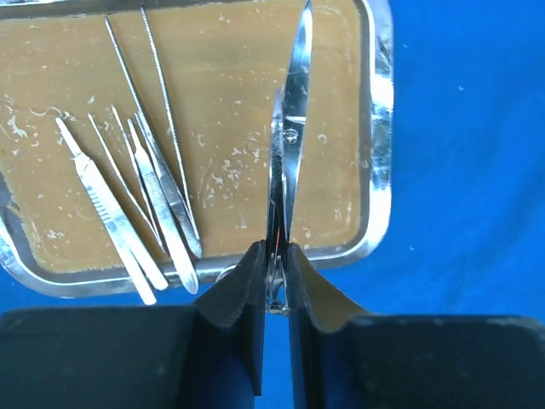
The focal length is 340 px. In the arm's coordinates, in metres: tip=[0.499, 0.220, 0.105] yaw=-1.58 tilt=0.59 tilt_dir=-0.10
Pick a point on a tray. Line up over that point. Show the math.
Tray: at (18, 260)
Spot straight below the gripper: (276, 250)
Gap right in the image ≈ -0.170 m
Gap up in the image ≈ -0.035 m
Image right, in the arm's axes = (cos(yaw), sin(yaw)) = (cos(-1.58), sin(-1.58)) = (-0.009, -1.000)
Image up, in the arm's axes = (-sin(yaw), cos(yaw)) = (1.000, -0.009)
Move = gap right × image right + gap up × image up = -0.170 × (-0.009, -1.000) + (-0.035) × (1.000, -0.009) = (-0.033, 0.170) m
Target = tip + move = (0.499, 0.220) + (-0.033, 0.170) = (0.466, 0.390) m
Length of the move = √((-0.033)² + 0.170²) = 0.173 m
Lined up already (within 0.02 m)? 0.173 ≥ 0.02, so no
